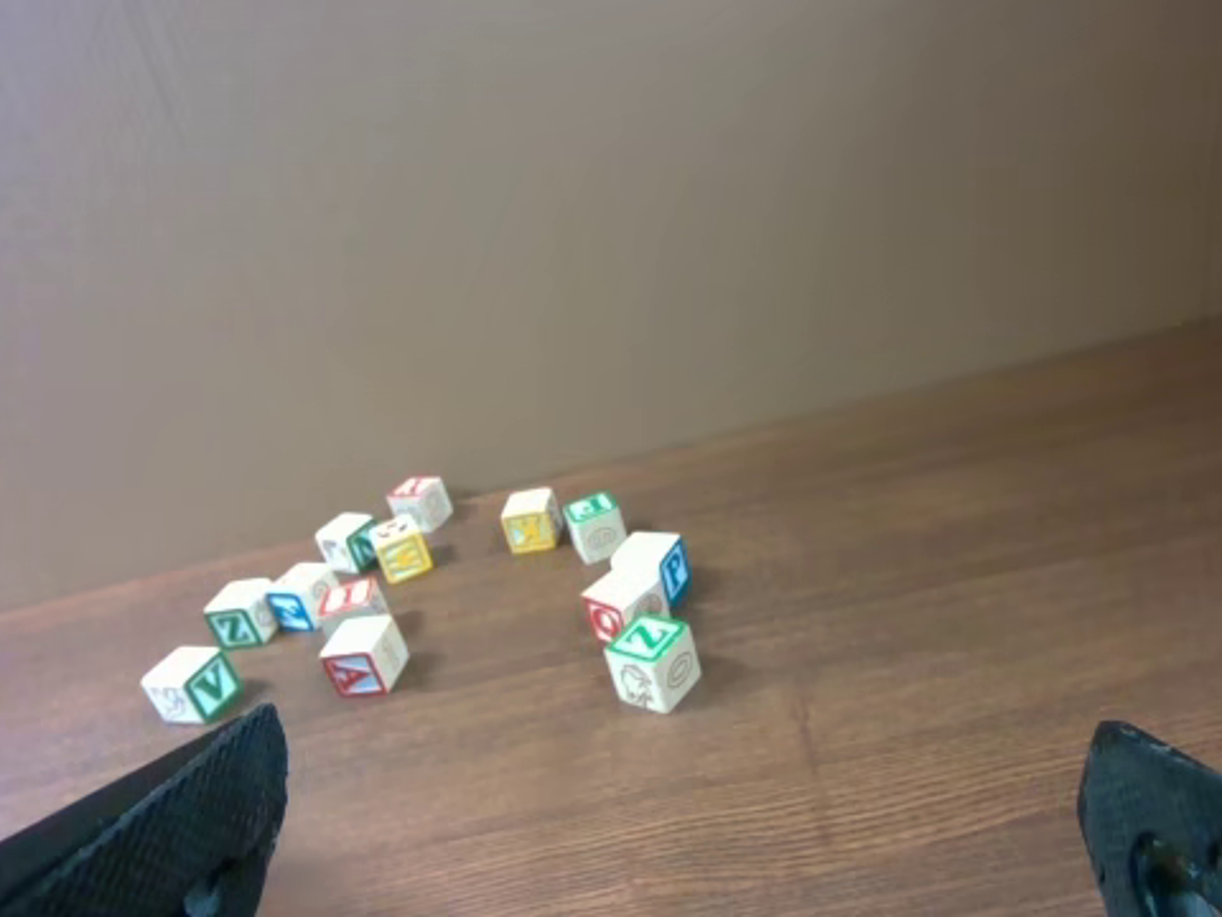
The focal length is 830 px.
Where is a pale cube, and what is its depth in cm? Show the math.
Location: (655, 671)
Edge pixels: (620, 697), (688, 628)
Span in the image = sqrt((688 - 620)**2 + (697 - 628)**2) = 97 px
Physical span ~ 4.7 cm
Distance from the camera = focal length * physical span / span in the image = 830 * 4.7 / 97 = 40.2 cm
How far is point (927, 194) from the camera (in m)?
0.59
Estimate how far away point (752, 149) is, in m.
0.56
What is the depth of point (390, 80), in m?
0.52
